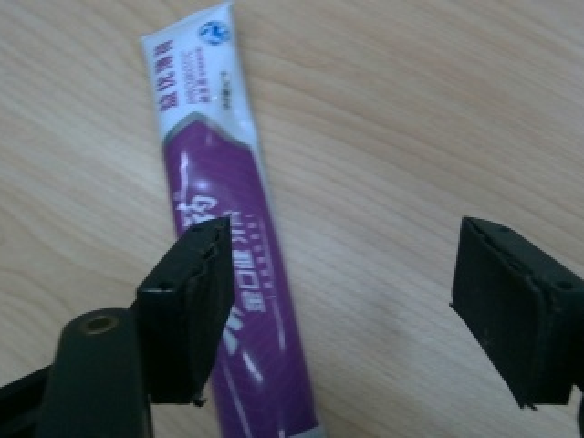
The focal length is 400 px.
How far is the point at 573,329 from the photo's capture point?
65 millimetres

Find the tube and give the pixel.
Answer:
(218, 210)

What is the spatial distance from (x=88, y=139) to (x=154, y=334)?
0.427ft

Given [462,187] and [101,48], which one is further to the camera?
[101,48]

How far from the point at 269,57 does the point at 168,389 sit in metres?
0.15

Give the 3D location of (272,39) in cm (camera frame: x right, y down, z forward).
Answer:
(-0.9, -8.5, 18.7)

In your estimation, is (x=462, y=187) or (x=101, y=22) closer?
(x=462, y=187)

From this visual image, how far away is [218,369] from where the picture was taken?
132 millimetres

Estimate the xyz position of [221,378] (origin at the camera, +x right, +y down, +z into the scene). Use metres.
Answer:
(-0.023, 0.052, 0.131)

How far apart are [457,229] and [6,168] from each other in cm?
18.5

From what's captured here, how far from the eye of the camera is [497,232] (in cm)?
8.6

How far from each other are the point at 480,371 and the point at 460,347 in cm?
1.0

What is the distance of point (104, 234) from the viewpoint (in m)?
0.16

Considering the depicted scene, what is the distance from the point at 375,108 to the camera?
0.17 metres

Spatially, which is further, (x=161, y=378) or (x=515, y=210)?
(x=515, y=210)

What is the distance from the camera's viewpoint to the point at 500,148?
167mm

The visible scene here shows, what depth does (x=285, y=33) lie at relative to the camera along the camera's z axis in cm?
18.8

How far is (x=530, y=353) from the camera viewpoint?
68 mm
